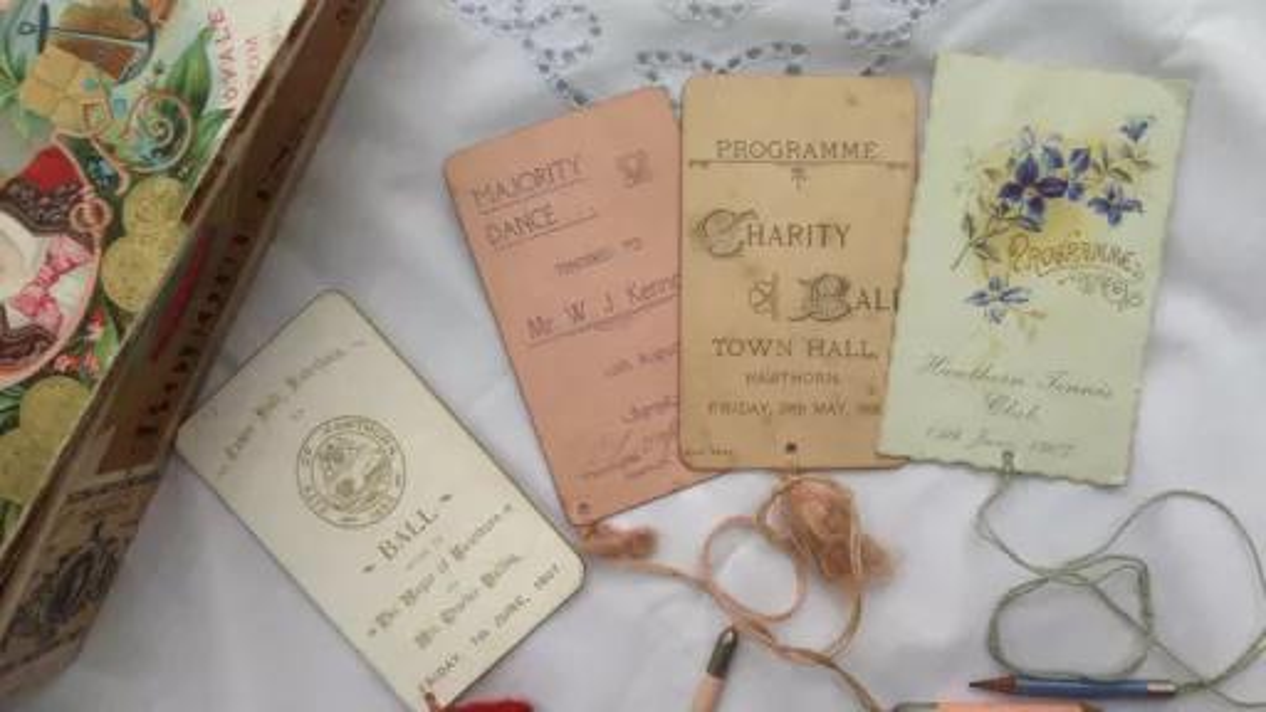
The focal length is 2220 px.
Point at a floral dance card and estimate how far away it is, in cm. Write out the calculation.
Pixel: (1032, 268)
Edges: (997, 466), (1066, 70)
Size in pixels = sqrt((1066 - 997)**2 + (466 - 70)**2) = 402 px
Real size ~ 10.5 cm
Depth = focal length * real size / size in pixels = 2220 * 10.5 / 402 = 58.0 cm
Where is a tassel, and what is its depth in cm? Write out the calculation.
Pixel: (832, 532)
Edges: (790, 483), (874, 582)
Size in pixels = sqrt((874 - 790)**2 + (582 - 483)**2) = 130 px
Real size ~ 3.4 cm
Depth = focal length * real size / size in pixels = 2220 * 3.4 / 130 = 58.1 cm
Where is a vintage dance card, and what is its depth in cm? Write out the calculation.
Pixel: (587, 292)
Edges: (562, 119), (616, 510)
Size in pixels = sqrt((616 - 562)**2 + (510 - 119)**2) = 395 px
Real size ~ 10.4 cm
Depth = focal length * real size / size in pixels = 2220 * 10.4 / 395 = 58.5 cm
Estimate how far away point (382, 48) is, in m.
0.592
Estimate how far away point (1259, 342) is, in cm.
58.2
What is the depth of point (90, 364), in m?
0.517
